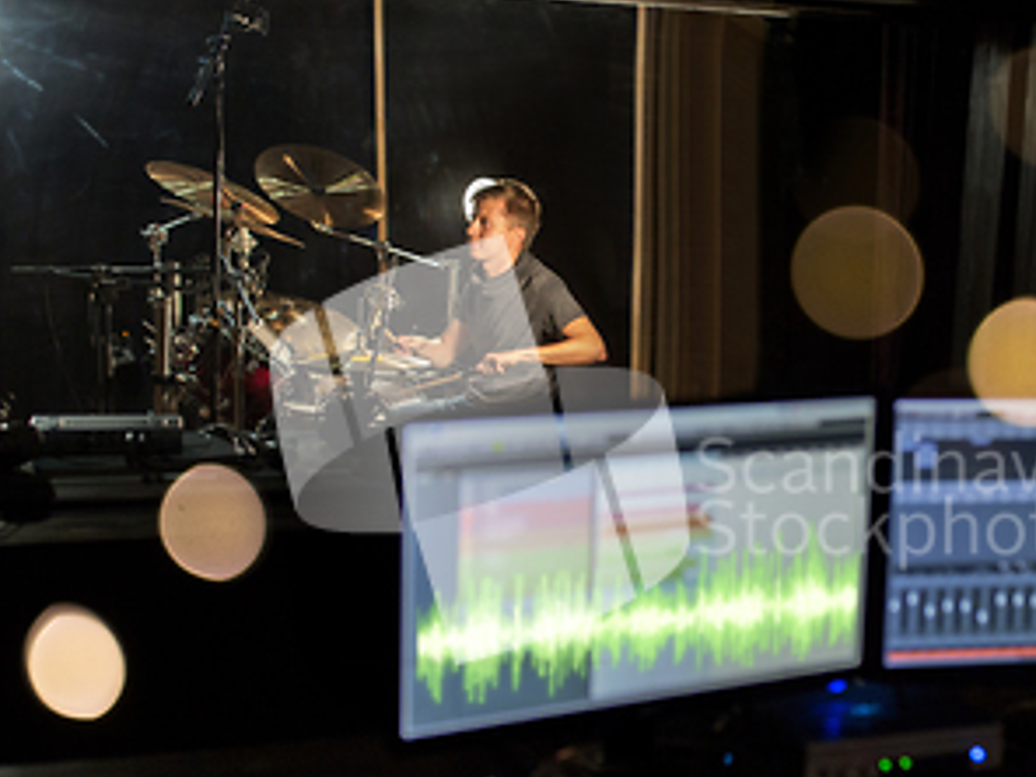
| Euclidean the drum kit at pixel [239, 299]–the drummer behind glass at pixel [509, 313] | 3.4 ft |
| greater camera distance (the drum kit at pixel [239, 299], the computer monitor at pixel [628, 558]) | The drum kit |
